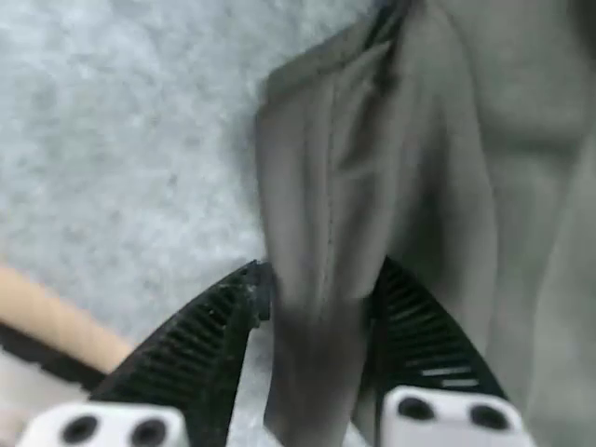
**At what distance from the camera does the surface at (x=209, y=42) appear, in mm? Leave out the unit.**
99

**i need the depth for the surface at (x=177, y=399)
Measure in mm. Leave out the unit.**
82

**Report the depth value at the surface at (x=480, y=282). Measure in mm. Leave out the unit.**
117

**So which is further, the surface at (x=141, y=249) or the surface at (x=185, y=403)?**
surface at (x=141, y=249)

**Is the surface at (x=280, y=285) nearer than 160 mm to the camera or not? (Y/N)**
Y

**need distance the surface at (x=177, y=399) to the surface at (x=480, y=282)
Measure in mm. Leave out the unit.**
83

**How far from the camera would you say the surface at (x=360, y=169) is, in mm? Leave out the unit.**
105

